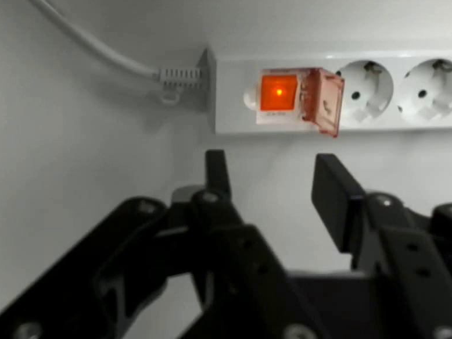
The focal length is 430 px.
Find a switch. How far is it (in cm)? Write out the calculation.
Location: (278, 93)
Endpoints: (259, 93), (296, 93)
Size in the image = 296 - 259 = 37 px
Physical size ≈ 2.2 cm
Distance = focal length * physical size / size in the image = 430 * 2.2 / 37 = 25.6 cm
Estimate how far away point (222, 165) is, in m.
0.152
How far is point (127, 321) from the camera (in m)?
0.106
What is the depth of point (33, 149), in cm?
29.7
